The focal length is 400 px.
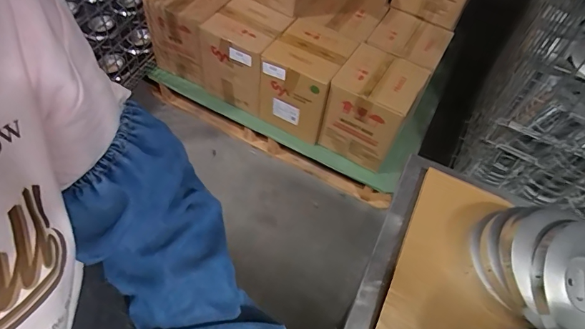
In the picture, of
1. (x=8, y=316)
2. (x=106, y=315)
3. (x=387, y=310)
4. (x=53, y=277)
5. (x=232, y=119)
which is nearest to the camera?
(x=8, y=316)

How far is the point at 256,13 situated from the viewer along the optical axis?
48.84 inches

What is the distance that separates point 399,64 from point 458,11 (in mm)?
282

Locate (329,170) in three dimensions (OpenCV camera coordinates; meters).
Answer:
(0.125, 0.021, 1.347)

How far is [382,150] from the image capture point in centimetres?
117.5

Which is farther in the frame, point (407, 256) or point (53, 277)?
point (407, 256)

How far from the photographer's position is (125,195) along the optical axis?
27.2 cm

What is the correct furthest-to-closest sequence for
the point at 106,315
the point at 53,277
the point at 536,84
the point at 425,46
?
the point at 425,46
the point at 536,84
the point at 106,315
the point at 53,277

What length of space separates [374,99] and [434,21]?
427 mm

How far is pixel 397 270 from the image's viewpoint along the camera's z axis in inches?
18.12

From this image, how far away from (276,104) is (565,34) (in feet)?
2.70

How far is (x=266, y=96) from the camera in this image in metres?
1.23

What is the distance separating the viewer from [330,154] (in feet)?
4.15

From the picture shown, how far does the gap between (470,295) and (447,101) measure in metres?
1.16

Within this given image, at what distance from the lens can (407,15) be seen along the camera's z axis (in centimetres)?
129.9

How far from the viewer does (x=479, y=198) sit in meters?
0.52

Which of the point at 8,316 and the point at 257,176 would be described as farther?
the point at 257,176

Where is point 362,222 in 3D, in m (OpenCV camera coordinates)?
(0.223, 0.185, 1.259)

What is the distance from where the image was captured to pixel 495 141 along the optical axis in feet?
3.53

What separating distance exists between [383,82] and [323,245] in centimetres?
51.5

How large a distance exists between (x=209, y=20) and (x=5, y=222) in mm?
1105

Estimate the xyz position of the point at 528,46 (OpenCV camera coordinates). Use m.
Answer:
(0.660, -0.329, 1.110)

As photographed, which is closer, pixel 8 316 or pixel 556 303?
pixel 8 316
